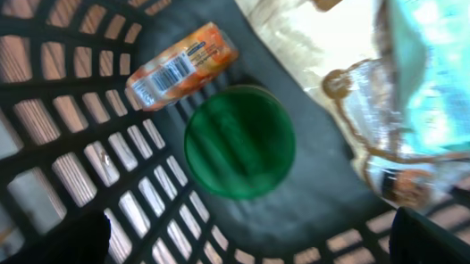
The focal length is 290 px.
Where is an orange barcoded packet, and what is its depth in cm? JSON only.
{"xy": [180, 67], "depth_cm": 19.4}
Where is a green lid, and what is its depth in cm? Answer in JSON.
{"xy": [239, 140], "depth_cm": 16.8}
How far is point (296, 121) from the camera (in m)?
0.25
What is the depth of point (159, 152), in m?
0.23
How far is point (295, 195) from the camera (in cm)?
25.6
